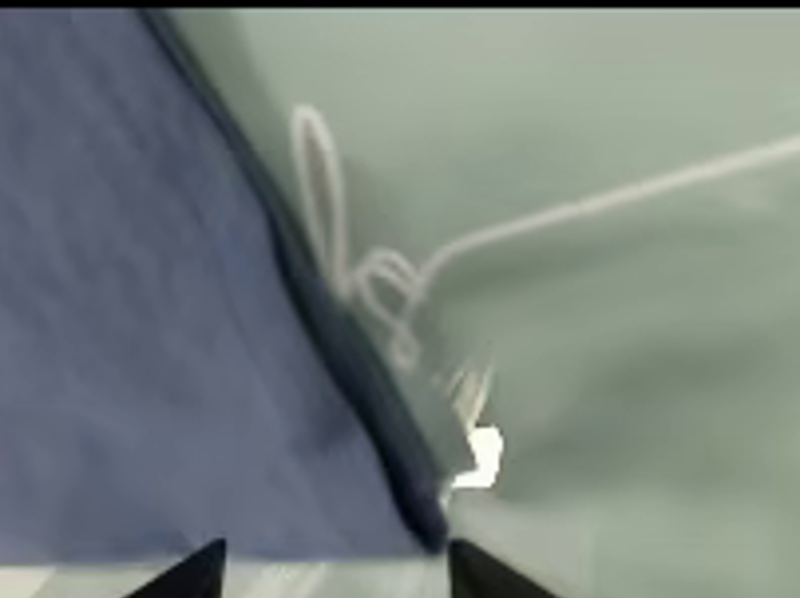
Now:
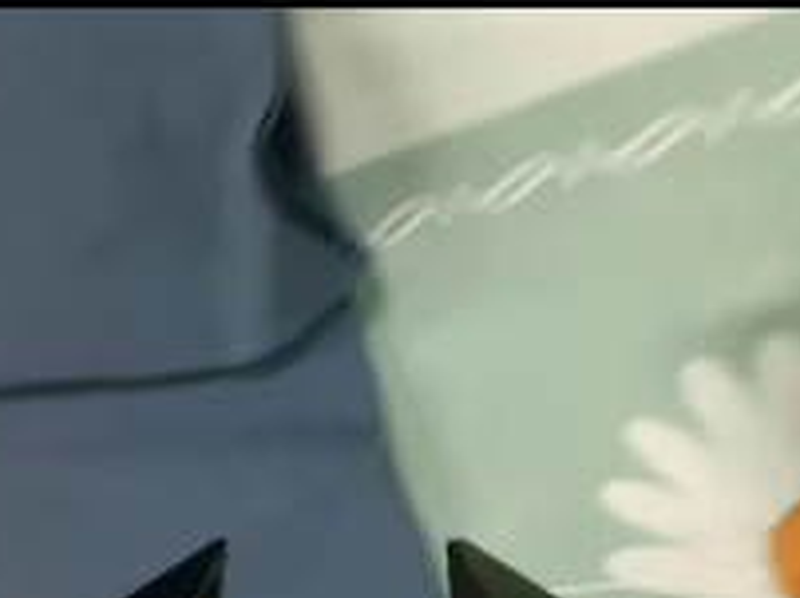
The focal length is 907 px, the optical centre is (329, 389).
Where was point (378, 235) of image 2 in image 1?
out of view
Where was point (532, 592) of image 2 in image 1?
on the gripper
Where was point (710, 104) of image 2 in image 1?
out of view
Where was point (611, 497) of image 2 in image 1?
out of view
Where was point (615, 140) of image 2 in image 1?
out of view
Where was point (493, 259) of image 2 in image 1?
out of view
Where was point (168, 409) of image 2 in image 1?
out of view
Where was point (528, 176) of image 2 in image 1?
out of view
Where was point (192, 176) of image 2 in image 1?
out of view
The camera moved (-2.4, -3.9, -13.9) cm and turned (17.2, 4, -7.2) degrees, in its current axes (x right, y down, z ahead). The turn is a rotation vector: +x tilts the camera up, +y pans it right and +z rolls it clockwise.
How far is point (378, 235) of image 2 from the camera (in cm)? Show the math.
In image 1: out of view, so can't triangulate
Depth by eye ≈ 26.5 cm
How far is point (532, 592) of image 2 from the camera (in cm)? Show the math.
In image 1: it moves with the camera, so can't triangulate
Depth by eye ≈ 16.5 cm
